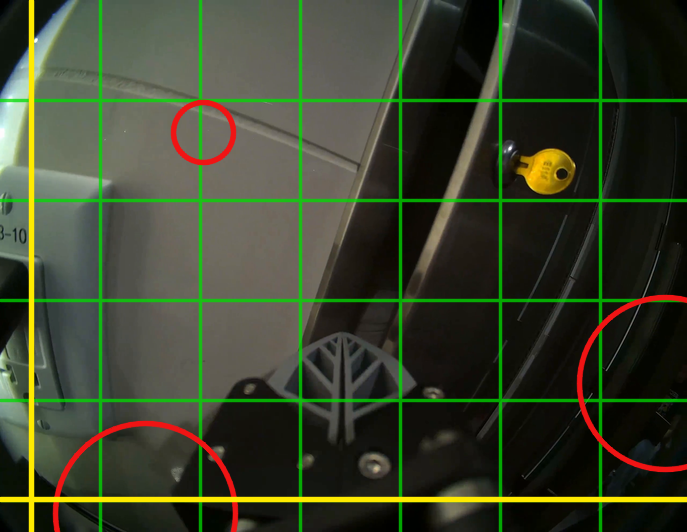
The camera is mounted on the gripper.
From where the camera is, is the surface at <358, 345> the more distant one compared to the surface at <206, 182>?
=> Yes.
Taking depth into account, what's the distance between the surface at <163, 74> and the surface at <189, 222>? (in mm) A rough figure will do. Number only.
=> 48
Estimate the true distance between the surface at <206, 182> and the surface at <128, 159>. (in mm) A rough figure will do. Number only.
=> 25
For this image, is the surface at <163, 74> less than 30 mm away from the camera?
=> No.
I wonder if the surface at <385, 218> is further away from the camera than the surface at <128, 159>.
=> Yes.
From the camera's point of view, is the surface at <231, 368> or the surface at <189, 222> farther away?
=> surface at <231, 368>
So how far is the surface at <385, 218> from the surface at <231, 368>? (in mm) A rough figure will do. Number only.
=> 101
